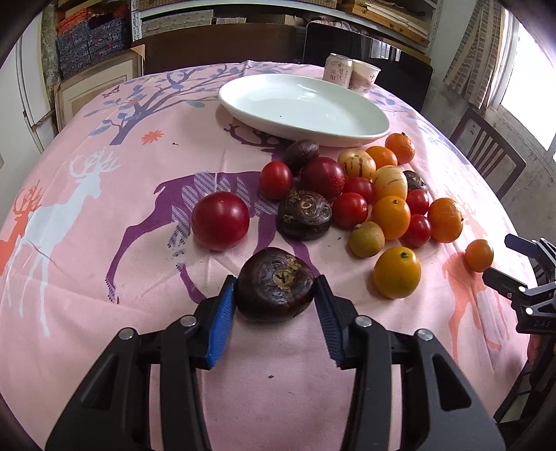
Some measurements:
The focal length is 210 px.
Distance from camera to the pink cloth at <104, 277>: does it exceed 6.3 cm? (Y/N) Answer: Y
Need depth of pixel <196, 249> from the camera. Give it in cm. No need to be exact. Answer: 15 cm
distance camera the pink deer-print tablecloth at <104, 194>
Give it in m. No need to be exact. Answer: 0.17 m
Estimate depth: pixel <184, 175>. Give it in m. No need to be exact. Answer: 0.19 m
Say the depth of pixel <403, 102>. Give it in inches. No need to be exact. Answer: 17 in
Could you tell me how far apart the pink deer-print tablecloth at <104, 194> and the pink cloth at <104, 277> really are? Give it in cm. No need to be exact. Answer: 10 cm
